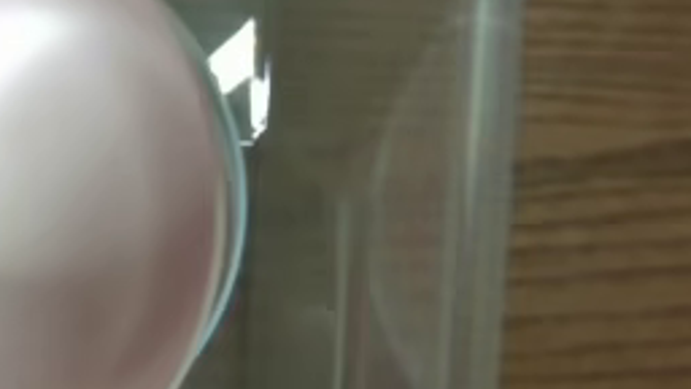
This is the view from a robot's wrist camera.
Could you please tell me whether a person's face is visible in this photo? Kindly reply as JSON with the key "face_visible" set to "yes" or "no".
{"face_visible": "no"}

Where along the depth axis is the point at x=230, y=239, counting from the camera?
180 mm

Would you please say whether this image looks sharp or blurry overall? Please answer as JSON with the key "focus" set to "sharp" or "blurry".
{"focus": "blurry"}

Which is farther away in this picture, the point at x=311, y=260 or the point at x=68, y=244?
the point at x=311, y=260

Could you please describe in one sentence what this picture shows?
A smooth, rounded, pale pink object is at the left, beside what looks like clear plastic with a straight edge, on a brown wood-grained surface.

